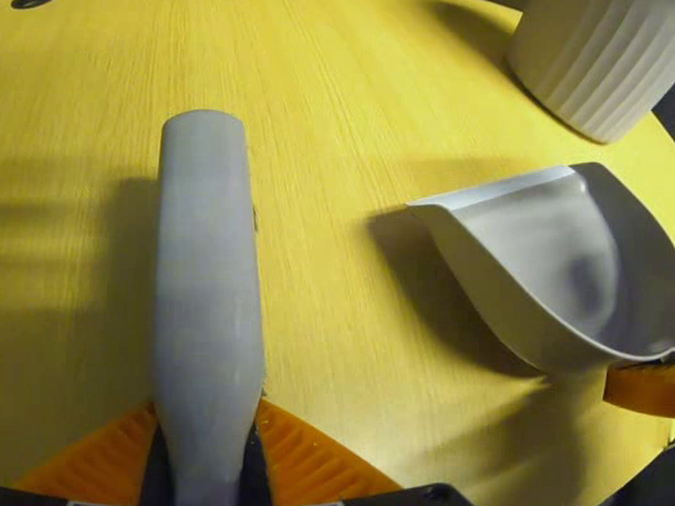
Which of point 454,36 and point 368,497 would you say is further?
point 454,36

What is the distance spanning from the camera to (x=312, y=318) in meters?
0.20

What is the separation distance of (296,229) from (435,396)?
0.424 ft

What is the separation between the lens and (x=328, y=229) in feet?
0.76

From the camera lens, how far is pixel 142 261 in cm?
18.8

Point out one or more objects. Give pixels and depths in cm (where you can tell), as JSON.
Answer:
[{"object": "small broom", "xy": [203, 260], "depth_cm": 12.3}, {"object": "dustpan", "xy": [553, 260]}, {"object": "white ribbed garbage bin", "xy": [604, 48]}, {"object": "yellow desktop", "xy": [4, 260], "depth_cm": 16.1}]

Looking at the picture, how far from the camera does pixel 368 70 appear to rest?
0.32 metres

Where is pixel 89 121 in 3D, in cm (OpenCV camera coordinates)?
(-15.3, -9.5, 21.4)

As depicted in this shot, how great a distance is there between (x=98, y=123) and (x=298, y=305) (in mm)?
178

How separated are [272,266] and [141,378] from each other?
0.301 ft

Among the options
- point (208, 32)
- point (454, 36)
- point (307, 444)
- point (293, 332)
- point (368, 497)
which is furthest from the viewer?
point (454, 36)

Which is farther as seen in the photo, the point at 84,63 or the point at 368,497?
the point at 84,63

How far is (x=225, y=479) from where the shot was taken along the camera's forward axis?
3.90 inches

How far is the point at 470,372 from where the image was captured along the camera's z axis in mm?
217

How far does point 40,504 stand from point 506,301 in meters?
0.20

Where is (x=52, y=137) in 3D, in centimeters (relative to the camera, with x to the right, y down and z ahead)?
(-17.3, -8.1, 20.1)

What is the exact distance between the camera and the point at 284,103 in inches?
10.67

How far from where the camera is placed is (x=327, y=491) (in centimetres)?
9.1
